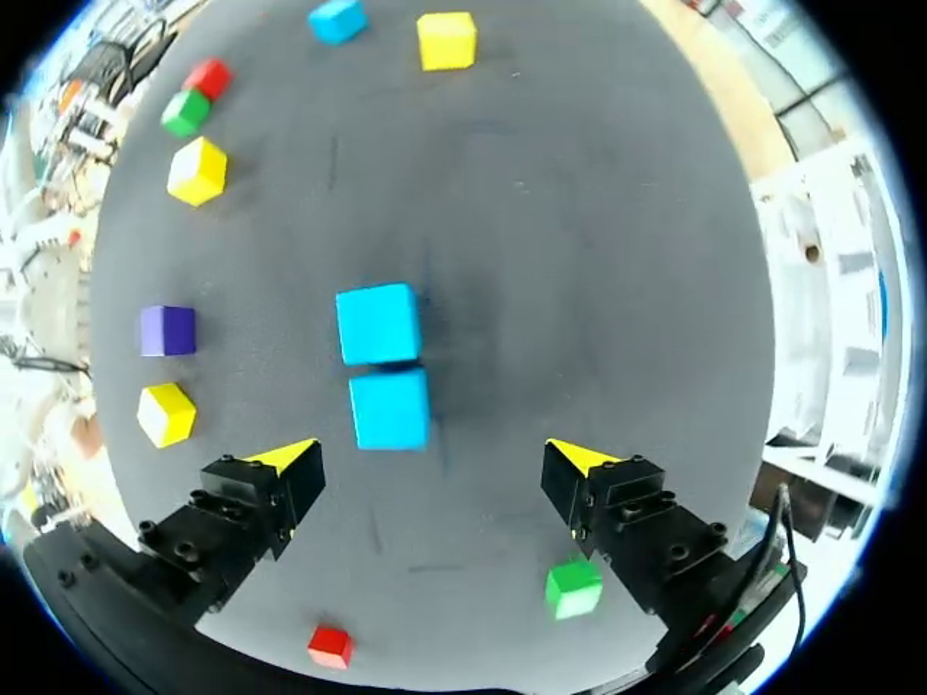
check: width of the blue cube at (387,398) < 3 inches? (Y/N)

Y

